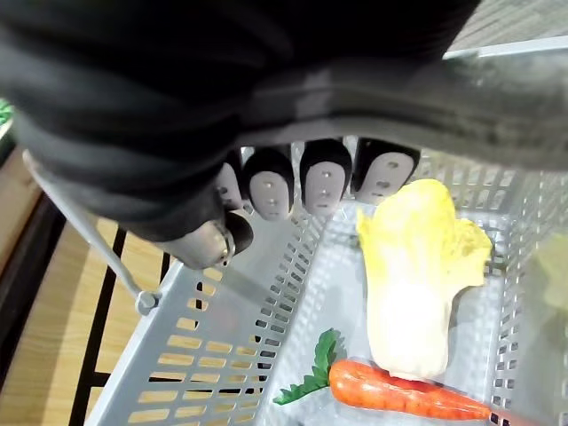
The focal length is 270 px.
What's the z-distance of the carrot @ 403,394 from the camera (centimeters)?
21.2 centimeters
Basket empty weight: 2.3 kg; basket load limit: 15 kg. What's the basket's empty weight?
The basket weighs 2.3 kg when empty.
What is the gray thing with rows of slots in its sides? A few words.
A plastic shopping basket
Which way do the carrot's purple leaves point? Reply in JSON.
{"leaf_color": "green", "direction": "left", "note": "The leaves are green, not purple."}
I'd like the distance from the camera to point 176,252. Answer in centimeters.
8.6 centimeters
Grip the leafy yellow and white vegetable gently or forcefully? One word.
Gently
